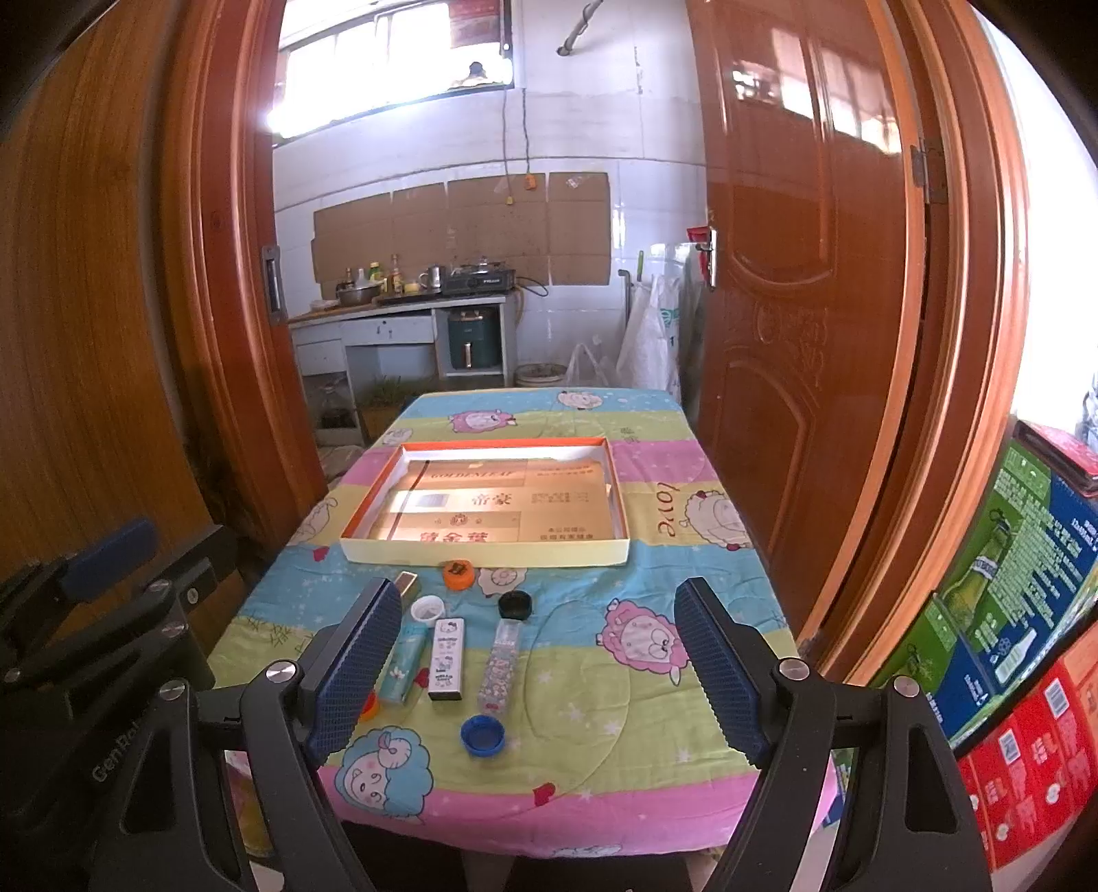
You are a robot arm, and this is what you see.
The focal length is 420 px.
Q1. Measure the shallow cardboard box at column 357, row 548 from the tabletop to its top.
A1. 1.1 inches

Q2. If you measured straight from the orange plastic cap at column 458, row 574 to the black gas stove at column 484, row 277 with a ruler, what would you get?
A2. 66.0 inches

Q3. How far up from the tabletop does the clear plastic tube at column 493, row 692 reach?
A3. 0.7 inches

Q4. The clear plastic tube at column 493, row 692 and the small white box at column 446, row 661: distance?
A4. 2.1 inches

